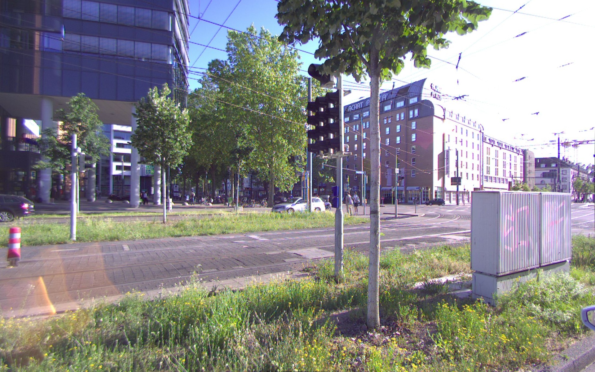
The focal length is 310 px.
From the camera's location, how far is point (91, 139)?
2155cm

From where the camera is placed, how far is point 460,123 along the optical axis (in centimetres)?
7947

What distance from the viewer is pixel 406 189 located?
74.1 meters

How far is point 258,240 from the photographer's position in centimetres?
1021

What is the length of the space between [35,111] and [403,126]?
6844 cm

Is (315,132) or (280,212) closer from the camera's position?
(315,132)

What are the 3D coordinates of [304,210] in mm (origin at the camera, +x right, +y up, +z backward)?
(334, -1454, -20471)

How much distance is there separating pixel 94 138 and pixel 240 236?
17515mm

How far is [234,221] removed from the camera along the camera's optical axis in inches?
570

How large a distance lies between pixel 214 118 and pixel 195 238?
73.1ft

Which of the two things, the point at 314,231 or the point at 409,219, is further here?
the point at 409,219

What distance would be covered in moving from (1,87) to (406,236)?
35.4m

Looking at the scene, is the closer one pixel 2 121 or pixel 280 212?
pixel 280 212

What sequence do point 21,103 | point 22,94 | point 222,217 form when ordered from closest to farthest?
point 222,217 → point 22,94 → point 21,103

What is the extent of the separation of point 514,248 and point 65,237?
39.5ft

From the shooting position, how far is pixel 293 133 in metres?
36.7

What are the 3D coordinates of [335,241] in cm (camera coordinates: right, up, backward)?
(122, -177, -1047)

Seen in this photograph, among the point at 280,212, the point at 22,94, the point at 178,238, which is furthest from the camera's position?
the point at 22,94

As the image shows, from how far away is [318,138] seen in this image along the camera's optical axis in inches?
218

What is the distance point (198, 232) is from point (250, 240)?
3.18 metres

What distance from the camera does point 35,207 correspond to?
17565 millimetres

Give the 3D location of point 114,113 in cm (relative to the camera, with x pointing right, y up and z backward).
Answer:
(-2110, 817, -3475)

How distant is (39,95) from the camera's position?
2837 centimetres
